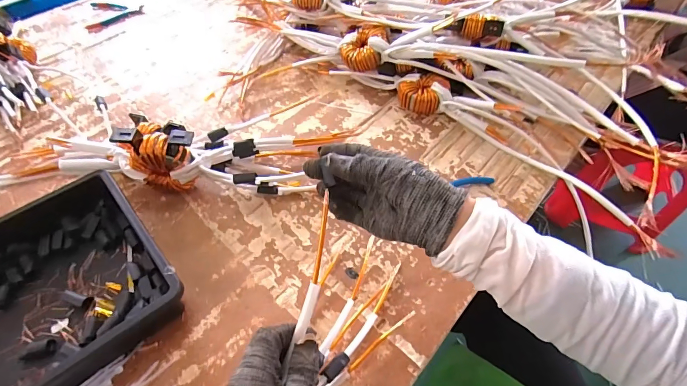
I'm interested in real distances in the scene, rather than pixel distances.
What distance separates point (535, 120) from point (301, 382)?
584 millimetres

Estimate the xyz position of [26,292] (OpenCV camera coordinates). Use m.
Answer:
(-0.393, 0.123, 0.434)

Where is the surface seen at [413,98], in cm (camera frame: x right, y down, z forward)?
(12.3, -16.5, 61.2)

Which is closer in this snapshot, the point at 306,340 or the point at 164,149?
the point at 306,340

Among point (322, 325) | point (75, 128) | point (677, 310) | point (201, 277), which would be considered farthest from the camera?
point (75, 128)

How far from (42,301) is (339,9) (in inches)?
26.72

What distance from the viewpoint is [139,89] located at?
71.1cm

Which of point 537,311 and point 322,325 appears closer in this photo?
point 537,311

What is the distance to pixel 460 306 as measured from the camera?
42.1 cm

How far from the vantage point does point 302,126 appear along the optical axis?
0.63 metres

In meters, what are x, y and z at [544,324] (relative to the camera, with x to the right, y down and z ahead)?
(0.159, 0.104, 0.276)

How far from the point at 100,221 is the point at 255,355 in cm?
34.6

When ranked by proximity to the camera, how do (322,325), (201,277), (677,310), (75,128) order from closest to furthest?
1. (677,310)
2. (322,325)
3. (201,277)
4. (75,128)

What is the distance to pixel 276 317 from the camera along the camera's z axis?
1.377 feet

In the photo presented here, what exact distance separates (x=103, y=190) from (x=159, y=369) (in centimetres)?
25.9

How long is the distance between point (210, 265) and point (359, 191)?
243 millimetres

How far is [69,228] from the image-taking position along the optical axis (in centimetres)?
47.5

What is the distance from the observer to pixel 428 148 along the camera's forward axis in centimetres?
59.3

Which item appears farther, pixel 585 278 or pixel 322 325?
pixel 322 325

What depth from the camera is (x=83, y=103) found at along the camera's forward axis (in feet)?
2.23

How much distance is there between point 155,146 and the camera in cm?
47.0

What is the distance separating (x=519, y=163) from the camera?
56.8 cm

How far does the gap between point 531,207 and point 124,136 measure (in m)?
0.57
